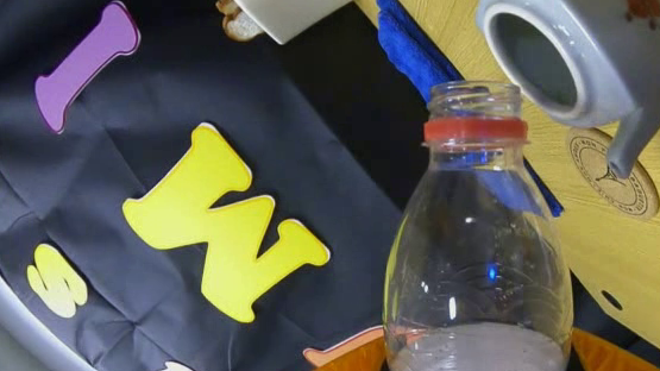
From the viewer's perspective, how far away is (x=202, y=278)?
0.729 meters

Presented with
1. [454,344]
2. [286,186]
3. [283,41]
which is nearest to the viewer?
[454,344]

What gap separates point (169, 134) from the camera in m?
0.683

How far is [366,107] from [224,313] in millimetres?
549

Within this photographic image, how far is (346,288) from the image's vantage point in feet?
2.257

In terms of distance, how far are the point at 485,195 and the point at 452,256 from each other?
19mm

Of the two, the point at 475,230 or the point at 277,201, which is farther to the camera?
the point at 277,201

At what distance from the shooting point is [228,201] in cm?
68.4

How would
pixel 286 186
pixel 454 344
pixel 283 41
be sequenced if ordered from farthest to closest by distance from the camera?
pixel 286 186, pixel 283 41, pixel 454 344

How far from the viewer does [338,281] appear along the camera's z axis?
2.253ft

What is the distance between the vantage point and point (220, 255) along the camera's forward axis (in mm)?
708

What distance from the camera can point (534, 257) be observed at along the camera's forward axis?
0.082 m

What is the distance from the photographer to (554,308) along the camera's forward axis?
81 millimetres

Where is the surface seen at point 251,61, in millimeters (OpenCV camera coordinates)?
(-156, -240, 639)

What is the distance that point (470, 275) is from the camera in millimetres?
85

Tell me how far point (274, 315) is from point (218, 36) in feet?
1.972

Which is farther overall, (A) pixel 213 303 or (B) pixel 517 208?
(A) pixel 213 303

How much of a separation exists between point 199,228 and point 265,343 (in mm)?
300

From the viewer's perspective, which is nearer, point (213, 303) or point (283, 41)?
point (283, 41)

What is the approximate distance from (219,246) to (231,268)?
0.051m

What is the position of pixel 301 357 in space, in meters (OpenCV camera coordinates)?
(-0.095, 0.412, 0.750)

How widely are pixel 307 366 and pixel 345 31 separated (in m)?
0.764

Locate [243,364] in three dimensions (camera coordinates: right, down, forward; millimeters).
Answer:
(-243, 452, 779)
